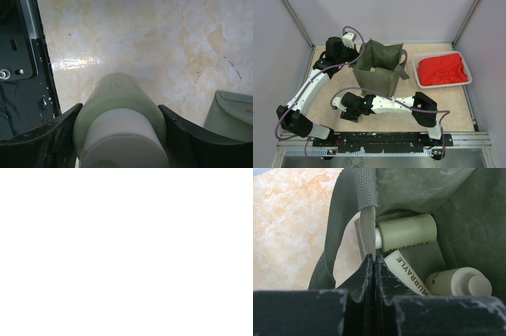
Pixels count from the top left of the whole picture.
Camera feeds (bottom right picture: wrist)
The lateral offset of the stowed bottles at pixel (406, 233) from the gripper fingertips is 6.5 centimetres right.
